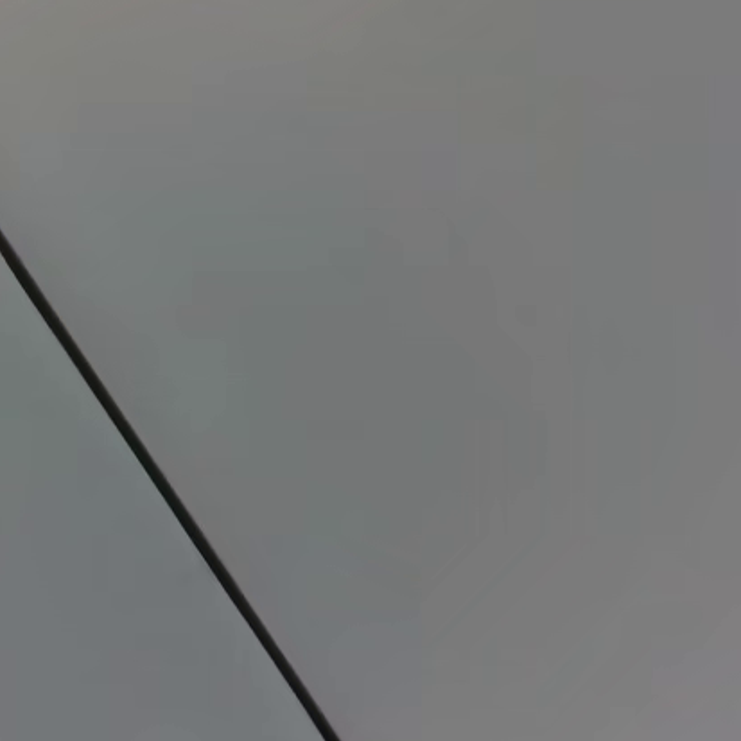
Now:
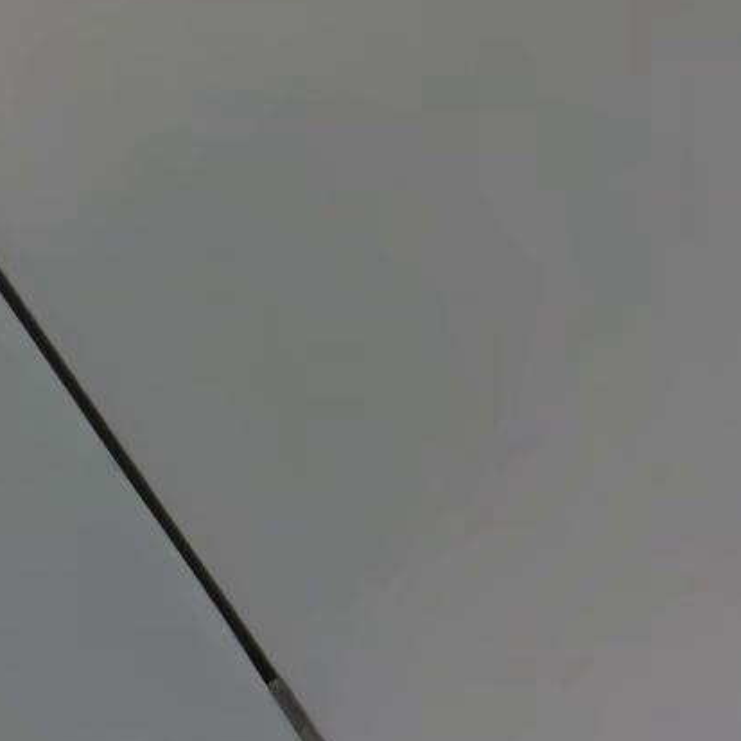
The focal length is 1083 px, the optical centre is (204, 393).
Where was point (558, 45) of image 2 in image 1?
[639, 168]
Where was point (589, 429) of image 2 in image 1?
[677, 542]
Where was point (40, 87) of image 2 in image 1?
[141, 212]
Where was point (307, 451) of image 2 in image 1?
[395, 559]
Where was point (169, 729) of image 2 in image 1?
out of view
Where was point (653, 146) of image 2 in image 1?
[736, 263]
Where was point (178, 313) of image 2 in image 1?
[269, 424]
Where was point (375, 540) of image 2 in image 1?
[464, 649]
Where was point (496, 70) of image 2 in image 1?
[577, 192]
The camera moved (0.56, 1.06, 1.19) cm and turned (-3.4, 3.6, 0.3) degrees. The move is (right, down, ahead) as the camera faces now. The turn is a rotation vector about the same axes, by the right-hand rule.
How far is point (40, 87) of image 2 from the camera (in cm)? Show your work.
Match in image 1: (141, 212)
Lens distortion: small
Corrected for the turn = (141, 212) rotated by (3.4, -3.6, -0.3) degrees = (70, 144)
Disparity in y = 144 - 87 = 57 px
Pixels from centre = 144 - 393 = -249 px
Depth = (focal length × move down - pixels from centre × move ahead) / disparity = (1083 × 1.06 - (-249) × 1.19) / 57 = (1147.98 - (-296.31)) / 57 = 1444.29 / 57 = 25.3 cm
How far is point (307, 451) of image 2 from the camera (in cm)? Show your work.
Match in image 1: (395, 559)
Lens distortion: small
Corrected for the turn = (395, 559) rotated by (3.4, -3.6, -0.3) degrees = (325, 492)
Disparity in y = 492 - 451 = 41 px
Pixels from centre = 492 - 393 = 99 px
Depth = (focal length × move down - pixels from centre × move ahead) / disparity = (1083 × 1.06 - 99 × 1.19) / 41 = (1147.98 - 117.81) / 41 = 1030.17 / 41 = 25.1 cm
